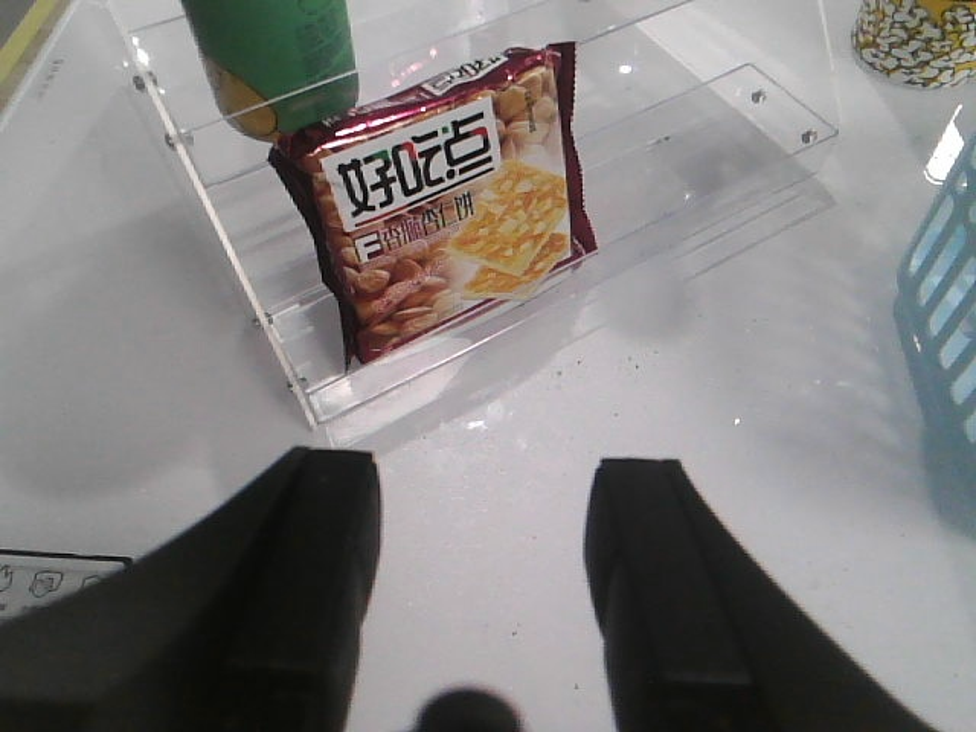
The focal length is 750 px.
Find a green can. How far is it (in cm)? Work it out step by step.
Position in the image: (266, 49)
Edges: (206, 70), (354, 70)
Span in pixels = 354 - 206 = 148 px
True span ≈ 6.1 cm
Depth = focal length * true span / span in pixels = 750 * 6.1 / 148 = 30.9 cm
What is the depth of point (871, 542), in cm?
34.2
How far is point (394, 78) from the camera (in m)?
0.523
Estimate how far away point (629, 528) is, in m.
0.094
